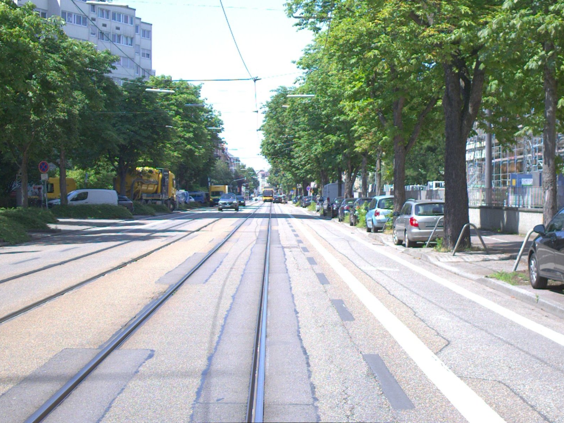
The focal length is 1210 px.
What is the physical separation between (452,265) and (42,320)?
49.3ft

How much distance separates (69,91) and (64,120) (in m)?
10.5

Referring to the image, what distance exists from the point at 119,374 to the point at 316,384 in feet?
5.53

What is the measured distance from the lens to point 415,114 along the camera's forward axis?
4691cm

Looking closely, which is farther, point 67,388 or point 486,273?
point 486,273

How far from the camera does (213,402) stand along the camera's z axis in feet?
28.8

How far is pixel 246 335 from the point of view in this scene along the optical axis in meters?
12.8

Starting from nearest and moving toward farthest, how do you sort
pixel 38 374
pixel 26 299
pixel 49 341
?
pixel 38 374
pixel 49 341
pixel 26 299

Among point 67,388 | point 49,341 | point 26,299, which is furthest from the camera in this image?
point 26,299

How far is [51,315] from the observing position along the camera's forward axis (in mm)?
14783

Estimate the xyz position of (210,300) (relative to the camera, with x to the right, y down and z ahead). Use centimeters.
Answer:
(-100, 125, 1705)

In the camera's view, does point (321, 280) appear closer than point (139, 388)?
No

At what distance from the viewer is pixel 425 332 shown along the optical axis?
44.2ft

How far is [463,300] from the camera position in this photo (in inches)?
705

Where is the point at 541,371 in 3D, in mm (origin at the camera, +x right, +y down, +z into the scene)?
(2303, 1411, 10693)

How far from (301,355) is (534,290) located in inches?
353

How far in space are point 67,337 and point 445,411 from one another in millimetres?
5333

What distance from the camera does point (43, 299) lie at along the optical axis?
1713 centimetres

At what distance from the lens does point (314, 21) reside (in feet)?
145

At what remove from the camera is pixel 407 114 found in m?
45.2

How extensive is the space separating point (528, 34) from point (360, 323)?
7124 mm

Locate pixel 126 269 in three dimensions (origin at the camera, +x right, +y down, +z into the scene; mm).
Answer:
(-3043, 1125, 23690)

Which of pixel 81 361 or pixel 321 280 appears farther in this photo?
pixel 321 280
